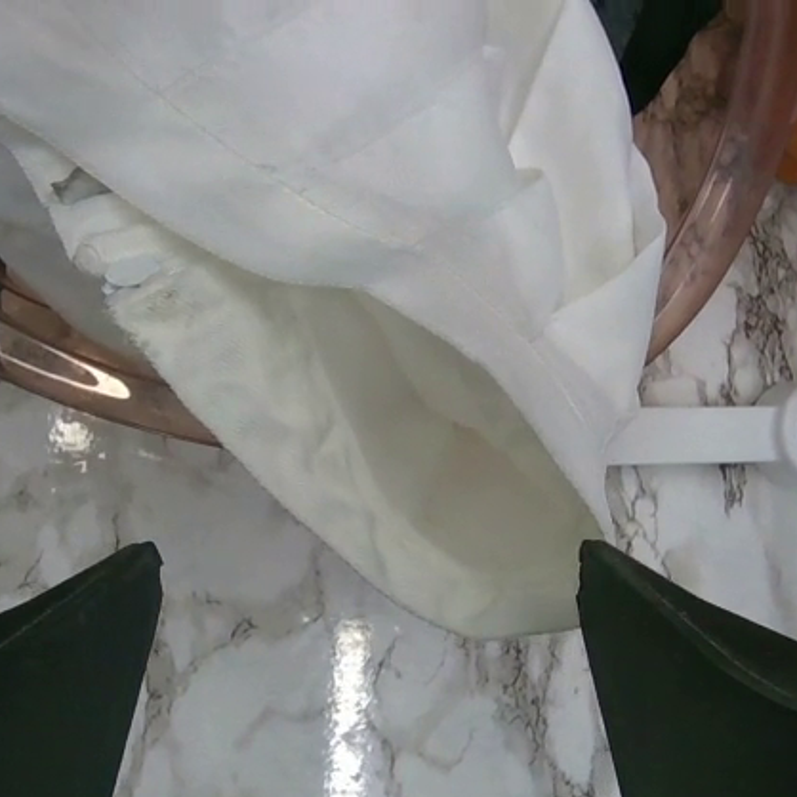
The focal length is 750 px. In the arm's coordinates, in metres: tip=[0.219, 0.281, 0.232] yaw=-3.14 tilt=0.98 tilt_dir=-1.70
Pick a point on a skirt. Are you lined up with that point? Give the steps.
Skirt: pixel (353, 250)
Going straight down, the gripper lands at: (356, 558)
Offset right in the image ≈ -0.001 m
Offset up in the image ≈ 0.067 m
Image right, in the arm's axes = (cos(yaw), sin(yaw)) = (cos(-3.14), sin(-3.14)) = (-1.000, -0.002)
Image up, in the arm's axes = (-sin(yaw), cos(yaw)) = (0.002, -1.000)
Move = offset right × image right + offset up × image up = -0.001 × (-1.000, -0.002) + 0.067 × (0.002, -1.000) = (0.001, -0.067) m
New position = tip + move = (0.219, 0.281) + (0.001, -0.067) = (0.220, 0.214) m
Distance to move = √(0.001² + (-0.067)²) = 0.067 m
Lined up (within 0.02 m)? 0.067 ≥ 0.02, so no
